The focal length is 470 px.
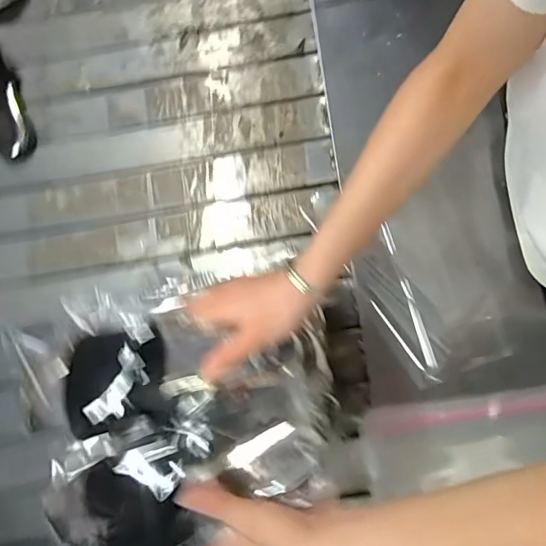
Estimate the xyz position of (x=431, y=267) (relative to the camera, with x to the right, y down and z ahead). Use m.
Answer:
(0.215, -0.010, 0.614)

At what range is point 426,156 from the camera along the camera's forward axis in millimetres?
369

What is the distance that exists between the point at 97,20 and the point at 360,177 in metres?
0.57

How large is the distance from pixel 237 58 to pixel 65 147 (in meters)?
0.28

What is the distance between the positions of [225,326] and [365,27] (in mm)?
472

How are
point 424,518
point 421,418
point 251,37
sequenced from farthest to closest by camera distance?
1. point 251,37
2. point 421,418
3. point 424,518

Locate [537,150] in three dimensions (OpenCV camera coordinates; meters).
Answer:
(0.205, -0.095, 0.332)

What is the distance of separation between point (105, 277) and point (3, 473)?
0.28 m

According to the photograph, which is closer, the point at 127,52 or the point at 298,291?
the point at 298,291

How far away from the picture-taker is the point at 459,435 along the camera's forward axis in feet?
1.85

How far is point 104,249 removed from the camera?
0.70 metres

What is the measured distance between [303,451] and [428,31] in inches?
21.79

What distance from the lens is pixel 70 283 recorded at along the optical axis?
2.304 feet

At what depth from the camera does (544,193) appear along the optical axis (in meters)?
0.35

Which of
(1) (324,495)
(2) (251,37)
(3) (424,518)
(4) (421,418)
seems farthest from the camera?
(2) (251,37)

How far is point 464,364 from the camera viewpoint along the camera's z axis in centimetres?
57.3

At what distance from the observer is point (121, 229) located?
69.8cm

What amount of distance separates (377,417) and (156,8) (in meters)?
0.67

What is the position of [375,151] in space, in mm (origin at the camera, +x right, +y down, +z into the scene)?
(87, -102, 375)

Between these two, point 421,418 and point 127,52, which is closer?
point 421,418

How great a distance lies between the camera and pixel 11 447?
70.6 cm

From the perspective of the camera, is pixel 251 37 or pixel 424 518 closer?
pixel 424 518

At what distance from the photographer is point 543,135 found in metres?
0.31
